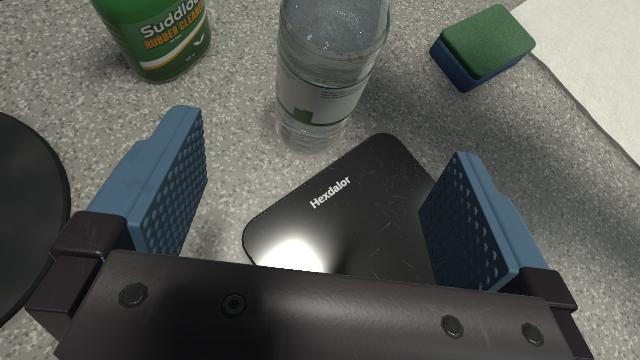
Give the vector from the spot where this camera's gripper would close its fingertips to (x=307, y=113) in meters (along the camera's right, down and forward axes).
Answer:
(-0.011, -0.041, 0.093)

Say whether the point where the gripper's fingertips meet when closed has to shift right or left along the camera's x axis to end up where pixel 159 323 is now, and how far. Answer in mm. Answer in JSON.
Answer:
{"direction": "left", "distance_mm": 29}

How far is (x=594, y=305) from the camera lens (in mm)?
296

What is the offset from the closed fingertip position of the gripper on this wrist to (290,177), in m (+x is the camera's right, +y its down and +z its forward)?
(-0.028, 0.003, 0.158)

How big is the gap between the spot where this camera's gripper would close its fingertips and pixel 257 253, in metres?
0.14

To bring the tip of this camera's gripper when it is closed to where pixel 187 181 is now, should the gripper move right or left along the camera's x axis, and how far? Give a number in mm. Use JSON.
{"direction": "left", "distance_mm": 47}

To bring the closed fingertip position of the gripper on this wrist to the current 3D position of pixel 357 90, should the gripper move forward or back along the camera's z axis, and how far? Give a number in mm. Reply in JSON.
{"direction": "forward", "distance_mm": 77}

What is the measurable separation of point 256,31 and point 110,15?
5.56 inches

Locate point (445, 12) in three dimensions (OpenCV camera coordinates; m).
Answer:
(0.150, -0.200, 0.384)

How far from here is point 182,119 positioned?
0.344 ft

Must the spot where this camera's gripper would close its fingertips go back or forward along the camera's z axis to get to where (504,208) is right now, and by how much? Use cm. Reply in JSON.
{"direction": "back", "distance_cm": 2.8}

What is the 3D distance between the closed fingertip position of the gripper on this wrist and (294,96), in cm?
9.7

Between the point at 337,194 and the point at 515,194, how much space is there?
7.32 inches

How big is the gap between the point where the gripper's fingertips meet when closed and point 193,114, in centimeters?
5.3

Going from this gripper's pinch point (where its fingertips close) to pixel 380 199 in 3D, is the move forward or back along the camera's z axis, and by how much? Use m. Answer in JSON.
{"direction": "forward", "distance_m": 0.145}

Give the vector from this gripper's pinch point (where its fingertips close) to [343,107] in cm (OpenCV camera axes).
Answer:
(1.4, -4.4, 8.9)

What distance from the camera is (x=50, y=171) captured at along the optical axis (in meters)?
0.25

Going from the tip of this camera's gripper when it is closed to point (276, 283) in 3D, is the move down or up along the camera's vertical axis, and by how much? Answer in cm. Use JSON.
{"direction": "down", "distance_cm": 2.6}

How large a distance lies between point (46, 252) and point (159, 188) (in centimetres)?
22.3

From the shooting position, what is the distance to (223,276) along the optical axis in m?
0.06
